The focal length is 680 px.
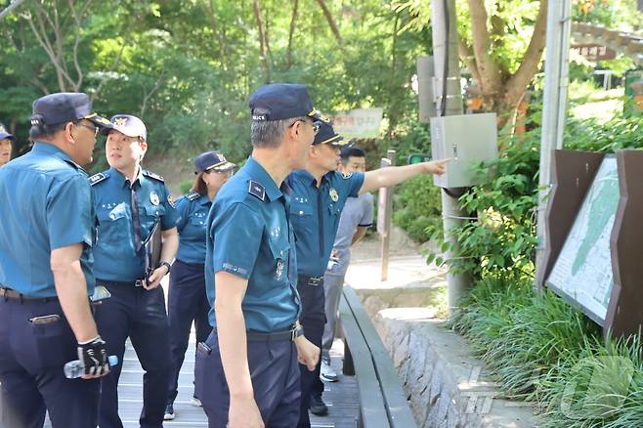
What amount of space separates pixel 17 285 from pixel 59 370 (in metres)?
0.40

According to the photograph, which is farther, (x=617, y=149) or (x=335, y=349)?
(x=335, y=349)

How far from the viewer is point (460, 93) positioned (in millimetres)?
5109

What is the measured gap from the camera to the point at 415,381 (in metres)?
4.95

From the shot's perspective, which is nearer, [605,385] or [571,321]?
[605,385]

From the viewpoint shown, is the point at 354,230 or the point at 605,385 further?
the point at 354,230

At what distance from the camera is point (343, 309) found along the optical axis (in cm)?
608

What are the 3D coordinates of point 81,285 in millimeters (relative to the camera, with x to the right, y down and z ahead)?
(-983, 294, 2789)

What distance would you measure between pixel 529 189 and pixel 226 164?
7.23 ft

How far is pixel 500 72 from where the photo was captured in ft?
31.2

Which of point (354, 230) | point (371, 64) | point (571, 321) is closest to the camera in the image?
point (571, 321)

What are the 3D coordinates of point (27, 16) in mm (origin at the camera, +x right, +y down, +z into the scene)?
(-7540, -5081, 17469)

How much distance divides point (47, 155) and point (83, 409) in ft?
3.63

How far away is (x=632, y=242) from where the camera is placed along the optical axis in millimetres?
3107

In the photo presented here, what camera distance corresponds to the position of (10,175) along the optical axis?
289cm

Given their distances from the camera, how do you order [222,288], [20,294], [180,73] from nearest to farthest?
[222,288] < [20,294] < [180,73]

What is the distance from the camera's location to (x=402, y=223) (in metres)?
14.2

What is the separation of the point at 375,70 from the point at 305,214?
41.6ft

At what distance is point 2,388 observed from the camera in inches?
118

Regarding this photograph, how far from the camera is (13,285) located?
9.43 feet

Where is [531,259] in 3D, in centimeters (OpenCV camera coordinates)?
(149, 32, 483)

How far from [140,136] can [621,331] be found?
9.10 ft

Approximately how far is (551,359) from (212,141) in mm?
15242
